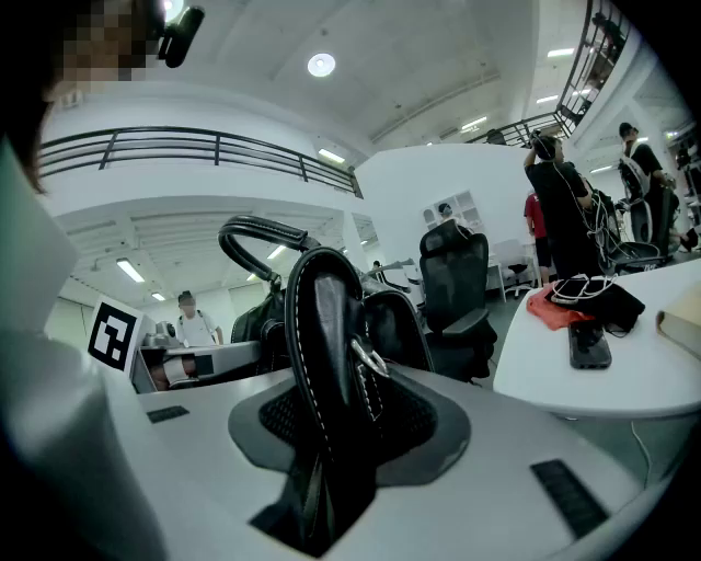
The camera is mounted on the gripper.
**Question:** Measure how much further back the spot at pixel (291, 197) is relative to the spot at pixel (456, 336). (Unit: metres)
**Answer:** 1.72

**Question:** Need the farther of the spot at pixel (218, 301) and the spot at pixel (341, 190) from the camera.
**Answer:** spot at pixel (218, 301)

**Question:** whats closer to the camera the spot at pixel (277, 217) or the spot at pixel (409, 377)
**Answer:** spot at pixel (409, 377)

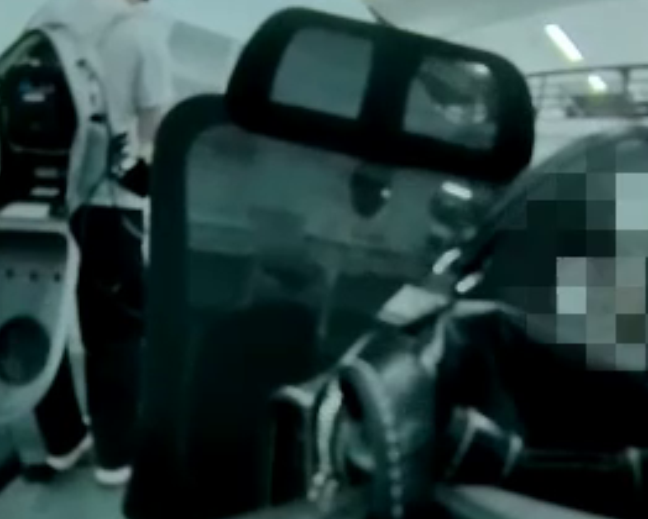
**Question:** Need the farther of the spot at pixel (228, 87) and the spot at pixel (562, 43) from the camera.
**Answer:** spot at pixel (562, 43)

**Question:** whats closer to the camera the spot at pixel (317, 226) or the spot at pixel (634, 48)
**Answer:** spot at pixel (317, 226)

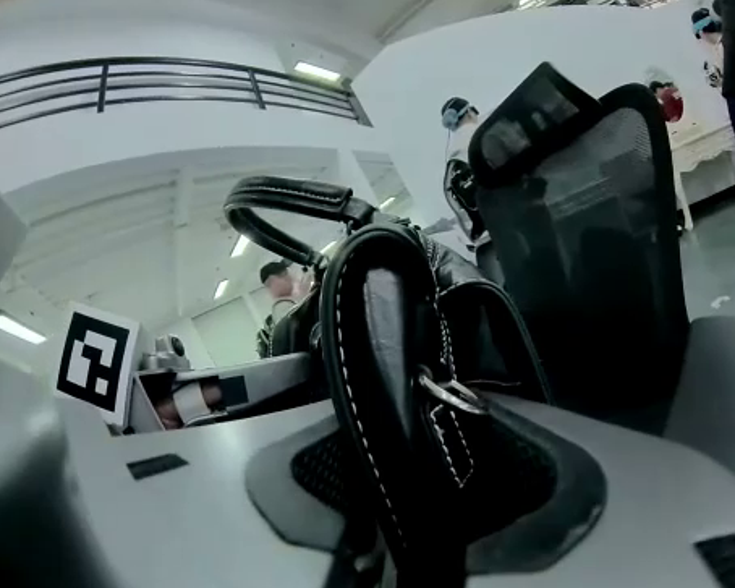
**Question:** Need the farther of the thick stitched handle strap seen at (369, 387) and the spot at pixel (421, 115) from the camera.
**Answer:** spot at pixel (421, 115)

**Question:** whats closer to the camera the spot at pixel (562, 237) or the spot at pixel (318, 148)
**Answer:** spot at pixel (562, 237)

